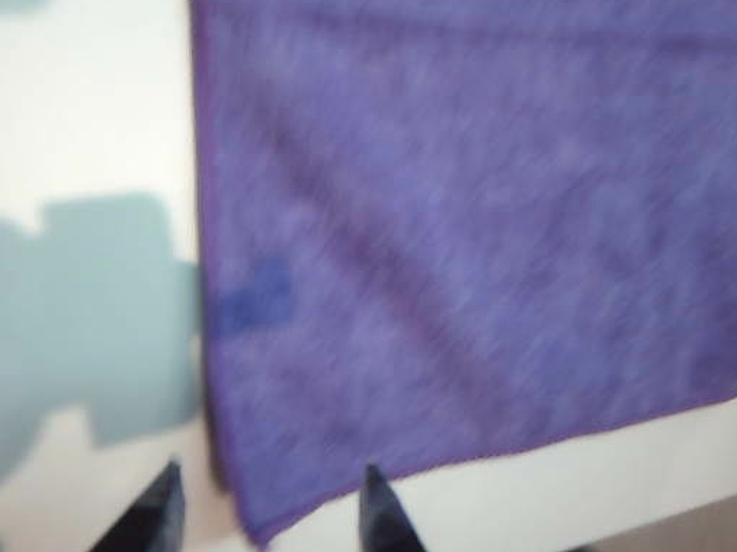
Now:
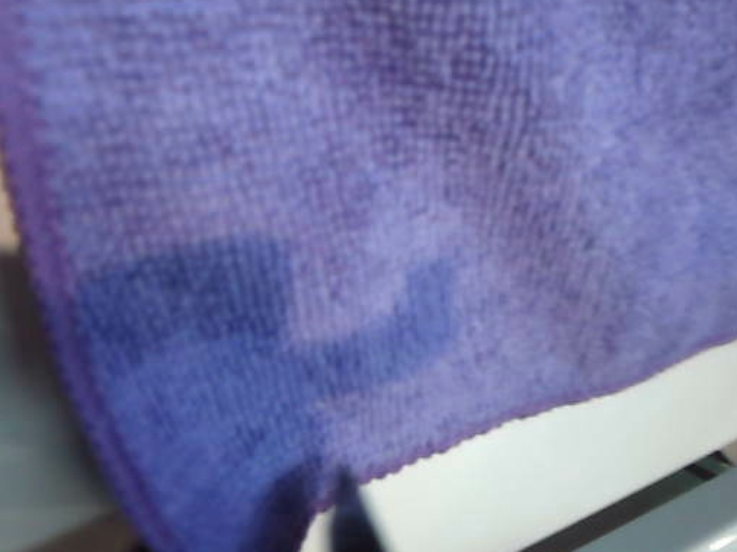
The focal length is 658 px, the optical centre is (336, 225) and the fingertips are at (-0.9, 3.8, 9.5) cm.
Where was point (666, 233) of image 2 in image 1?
[519, 347]
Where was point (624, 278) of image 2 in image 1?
[492, 373]
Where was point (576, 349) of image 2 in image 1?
[478, 418]
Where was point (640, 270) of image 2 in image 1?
[502, 369]
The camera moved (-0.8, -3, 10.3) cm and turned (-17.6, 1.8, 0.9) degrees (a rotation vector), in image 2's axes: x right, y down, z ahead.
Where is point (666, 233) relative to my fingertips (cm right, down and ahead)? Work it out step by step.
In image 1: (519, 347)
Lens distortion: small
Corrected for the turn = (519, 347) rotated by (17.6, -1.8, -0.9) degrees = (496, 140)
Parallax in x = 496 - 666 = -170 px
Pixels from centre = 496 - 336 = 160 px
Depth = (focal length × move right - pixels from centre × move ahead) / parallax = (658 × (-0.8) - 160 × 10.3) / (-170) = (-526.4 - 1648) / (-170) = -2174.4 / (-170) = 12.8 cm
Right of the camera = (x - centre x) × depth / focal length = (666 - 336) × 12.8 / 658 = 6.4 cm
Down from the camera = (y - centre y) × depth / focal length = (233 - 225) × 12.8 / 658 = 0.2 cm
Offset = (right, down, depth) - fingertips = (6.4, 0.2, 12.8) - (-0.9, 3.8, 9.5) = (7.3, -3.6, 3.3) cm
Between the fingers? no
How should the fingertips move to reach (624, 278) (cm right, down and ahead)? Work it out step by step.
In image 1: (492, 373)
Lens distortion: small
Corrected for the turn = (492, 373) rotated by (17.6, -1.8, -0.9) degrees = (468, 166)
Parallax in x = 468 - 624 = -156 px
Pixels from centre = 468 - 336 = 132 px
Depth = (focal length × move right - pixels from centre × move ahead) / parallax = (658 × (-0.8) - 132 × 10.3) / (-156) = (-526.4 - 1359.6) / (-156) = -1886 / (-156) = 12.1 cm
Right of the camera = (x - centre x) × depth / focal length = (624 - 336) × 12.1 / 658 = 5.3 cm
Down from the camera = (y - centre y) × depth / focal length = (278 - 225) × 12.1 / 658 = 1.0 cm
Offset = (right, down, depth) - fingertips = (5.3, 1.0, 12.1) - (-0.9, 3.8, 9.5) = (6.2, -2.8, 2.6) cm
Between the fingers? no
